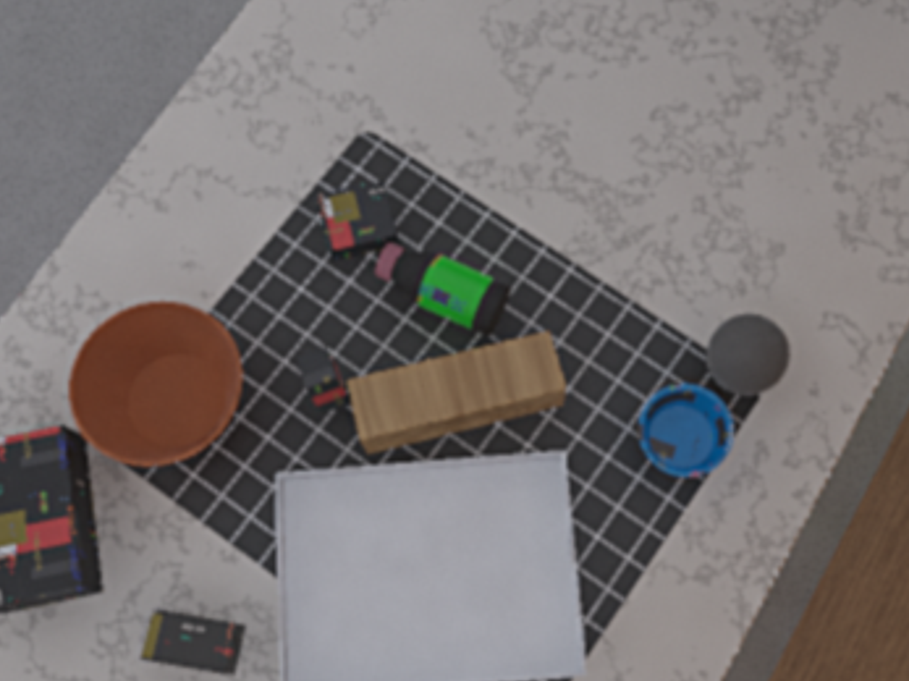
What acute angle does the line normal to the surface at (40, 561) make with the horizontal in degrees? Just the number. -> 90
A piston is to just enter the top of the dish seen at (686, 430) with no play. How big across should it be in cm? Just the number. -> 7.0
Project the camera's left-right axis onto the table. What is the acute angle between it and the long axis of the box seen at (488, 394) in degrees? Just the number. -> 14
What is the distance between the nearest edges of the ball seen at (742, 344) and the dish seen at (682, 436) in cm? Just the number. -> 1.0
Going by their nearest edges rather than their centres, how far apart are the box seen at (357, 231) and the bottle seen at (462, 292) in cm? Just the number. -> 0.8
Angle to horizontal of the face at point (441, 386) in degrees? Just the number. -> 0
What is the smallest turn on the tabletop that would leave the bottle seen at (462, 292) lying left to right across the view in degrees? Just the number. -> 26
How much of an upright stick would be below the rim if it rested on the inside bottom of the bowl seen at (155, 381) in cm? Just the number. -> 5.3
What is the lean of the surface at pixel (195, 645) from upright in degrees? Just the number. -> 90
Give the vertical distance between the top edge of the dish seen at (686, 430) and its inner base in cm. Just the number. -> 2.3
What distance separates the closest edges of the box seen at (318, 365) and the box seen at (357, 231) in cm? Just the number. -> 10.3
